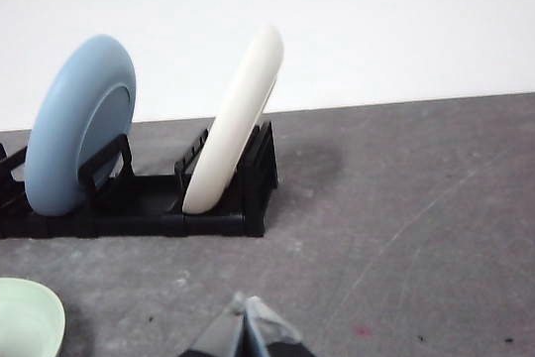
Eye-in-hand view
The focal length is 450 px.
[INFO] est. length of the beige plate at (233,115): 18 centimeters
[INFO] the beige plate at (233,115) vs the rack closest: the beige plate
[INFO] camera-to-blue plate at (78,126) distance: 40 centimeters
